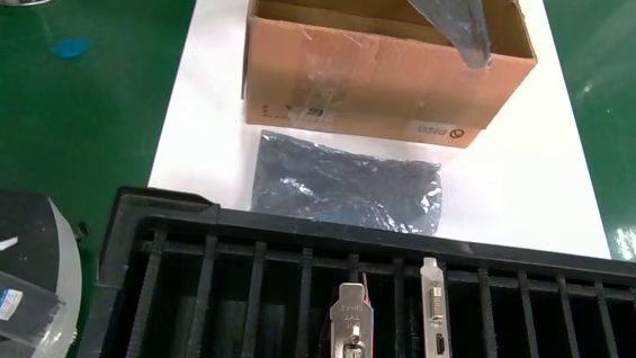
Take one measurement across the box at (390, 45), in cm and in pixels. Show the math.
Actual size ≈ 31.0 cm
Edges: (248, 45), (530, 45)
Size in the image = 530 − 248 = 282 px
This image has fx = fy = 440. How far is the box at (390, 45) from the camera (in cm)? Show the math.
Distance = focal length × actual size ÷ size in the image = 440 × 31.0 ÷ 282 = 48.4 cm
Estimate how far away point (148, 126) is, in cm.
130.5
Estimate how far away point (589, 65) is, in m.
1.942
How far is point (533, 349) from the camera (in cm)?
37.0
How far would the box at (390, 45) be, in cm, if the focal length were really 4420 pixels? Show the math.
Distance = focal length × actual size ÷ size in the image = 4420 × 31.0 ÷ 282 = 485.9 cm
